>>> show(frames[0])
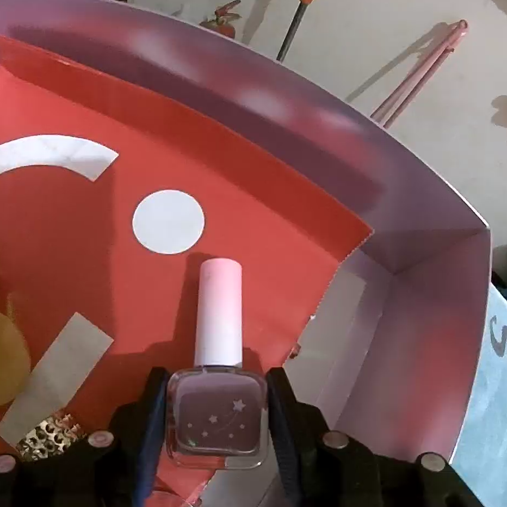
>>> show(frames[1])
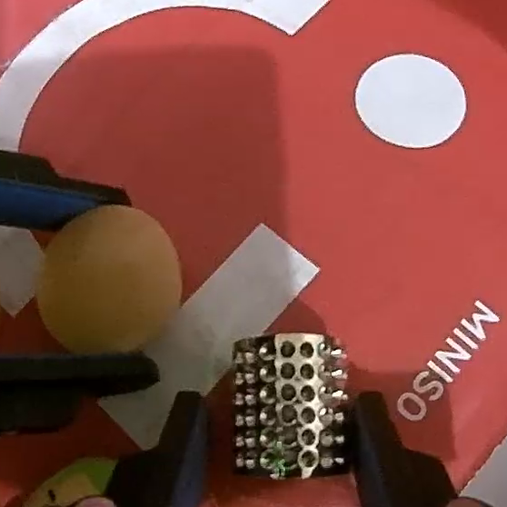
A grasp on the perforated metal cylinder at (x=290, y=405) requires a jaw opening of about 24mm.
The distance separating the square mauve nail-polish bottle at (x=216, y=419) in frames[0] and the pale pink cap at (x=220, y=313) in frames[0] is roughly 39mm.
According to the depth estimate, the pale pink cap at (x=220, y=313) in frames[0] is 122mm from the camera.
